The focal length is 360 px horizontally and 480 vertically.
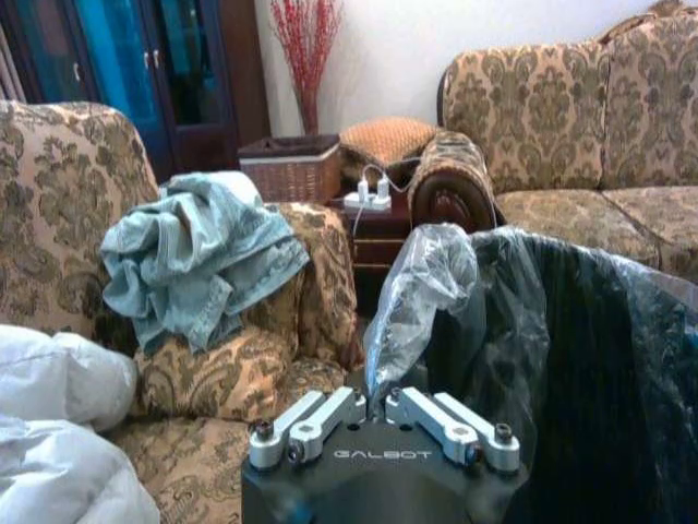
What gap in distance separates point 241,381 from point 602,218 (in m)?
1.40

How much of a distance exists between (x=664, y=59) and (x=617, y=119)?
0.24 m

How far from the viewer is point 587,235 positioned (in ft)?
4.22

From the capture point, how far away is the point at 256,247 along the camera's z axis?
34.62 inches

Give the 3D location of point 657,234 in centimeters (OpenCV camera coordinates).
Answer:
(108.4, -7.9, 124.4)

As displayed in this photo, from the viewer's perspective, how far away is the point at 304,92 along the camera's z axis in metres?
2.05

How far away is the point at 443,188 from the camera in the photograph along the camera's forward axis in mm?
1338

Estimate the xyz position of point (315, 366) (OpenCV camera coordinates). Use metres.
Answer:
(-0.094, 0.194, 0.894)

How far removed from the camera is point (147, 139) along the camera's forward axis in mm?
2137

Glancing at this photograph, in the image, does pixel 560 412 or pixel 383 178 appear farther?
pixel 383 178

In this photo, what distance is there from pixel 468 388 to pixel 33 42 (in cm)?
297.3

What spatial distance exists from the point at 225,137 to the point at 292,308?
1.43 m

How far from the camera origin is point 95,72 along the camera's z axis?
2113mm

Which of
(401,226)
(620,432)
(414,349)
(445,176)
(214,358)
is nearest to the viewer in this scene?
(414,349)

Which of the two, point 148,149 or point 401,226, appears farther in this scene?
point 148,149

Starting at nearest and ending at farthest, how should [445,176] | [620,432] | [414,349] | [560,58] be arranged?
1. [414,349]
2. [620,432]
3. [445,176]
4. [560,58]

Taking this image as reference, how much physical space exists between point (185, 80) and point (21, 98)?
1.18 m

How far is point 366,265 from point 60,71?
7.008 feet

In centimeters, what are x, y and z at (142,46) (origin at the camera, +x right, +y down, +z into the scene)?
(-118.5, -91.8, 197.7)

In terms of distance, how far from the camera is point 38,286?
774mm

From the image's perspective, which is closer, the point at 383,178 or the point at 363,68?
the point at 383,178

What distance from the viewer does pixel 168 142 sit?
2116 millimetres

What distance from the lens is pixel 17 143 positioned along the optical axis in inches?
31.20
